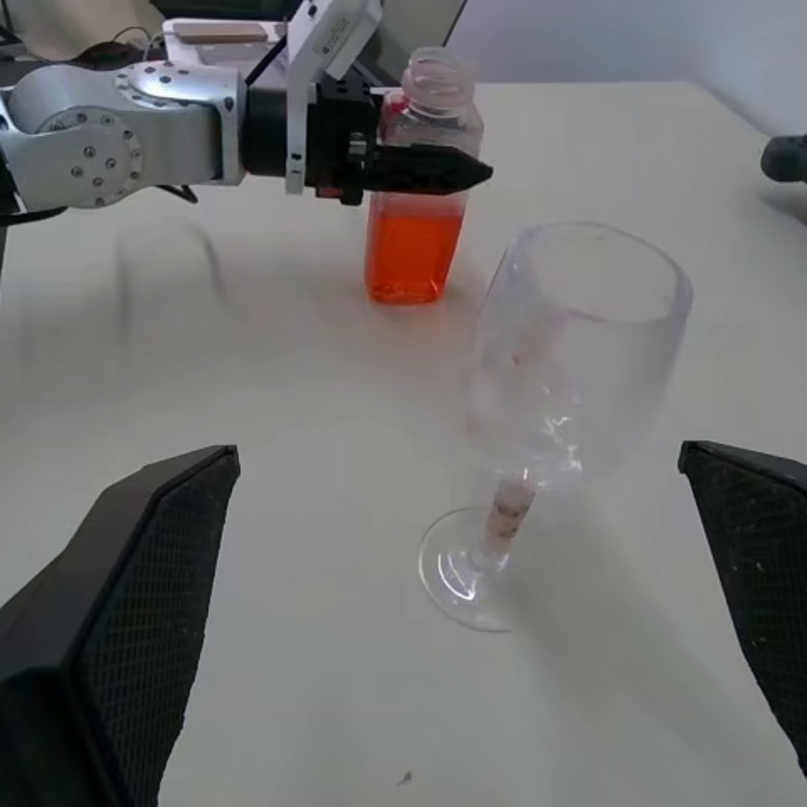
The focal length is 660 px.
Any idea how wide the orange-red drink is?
0.058 m
